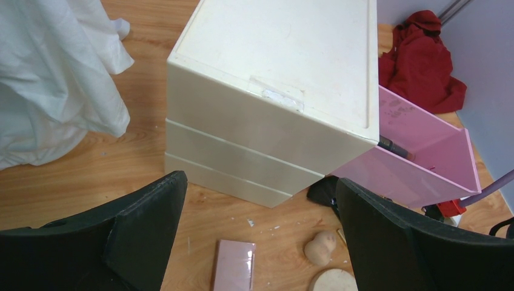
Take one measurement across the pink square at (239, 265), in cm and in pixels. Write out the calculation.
True size: about 5.2 cm
Opposite edges: (215, 264), (253, 267)
Apparent size = sqrt((253 - 215)^2 + (267 - 264)^2) = 38 px
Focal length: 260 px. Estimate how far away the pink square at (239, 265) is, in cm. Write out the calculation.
Distance = focal length * true size / apparent size = 260 * 5.2 / 38 = 35.6 cm
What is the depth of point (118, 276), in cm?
8.0
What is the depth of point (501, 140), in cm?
67.0
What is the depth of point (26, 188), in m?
0.319
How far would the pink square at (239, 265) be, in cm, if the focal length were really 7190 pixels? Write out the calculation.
Distance = focal length * true size / apparent size = 7190 * 5.2 / 38 = 983.9 cm
